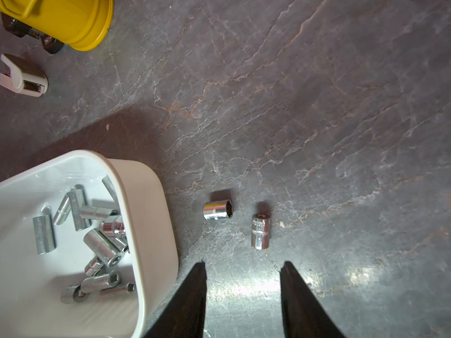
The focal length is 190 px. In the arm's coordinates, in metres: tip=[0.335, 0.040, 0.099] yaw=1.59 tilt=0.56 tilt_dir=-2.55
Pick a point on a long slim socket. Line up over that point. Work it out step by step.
Long slim socket: at (107, 280)
Where the gripper would land: (269, 228)
Error right in the image ≈ -0.188 m
Error up in the image ≈ -0.074 m
Image right, in the arm's axes = (cos(yaw), sin(yaw)) = (cos(1.59), sin(1.59)) = (-0.019, 1.000)
Image up, in the arm's axes = (-sin(yaw), cos(yaw)) = (-1.000, -0.019)
Move = error right · image right + error up · image up = -0.188 · (-0.019, 1.000) + (-0.074) · (-1.000, -0.019) = (0.078, -0.187) m
Goal = tip + move = (0.335, 0.040) + (0.078, -0.187) = (0.413, -0.147) m
Length of the move = √(0.078² + (-0.187)²) = 0.203 m
Lined up before moving (within 0.02 m)? 0.203 ≥ 0.02, so no
